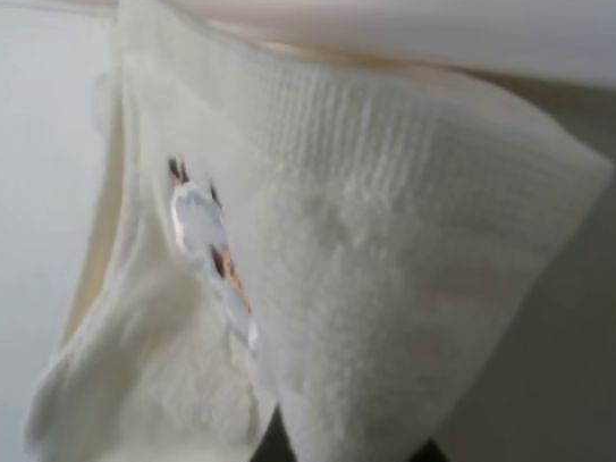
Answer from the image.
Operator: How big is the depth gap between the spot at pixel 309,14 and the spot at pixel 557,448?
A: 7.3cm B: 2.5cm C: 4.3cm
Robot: B
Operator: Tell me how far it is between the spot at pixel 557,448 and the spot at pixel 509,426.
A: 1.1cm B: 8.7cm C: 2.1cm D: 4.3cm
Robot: A
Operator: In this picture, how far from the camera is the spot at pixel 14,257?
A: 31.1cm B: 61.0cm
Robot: A
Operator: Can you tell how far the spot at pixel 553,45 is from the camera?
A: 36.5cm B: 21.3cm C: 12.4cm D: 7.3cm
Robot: C
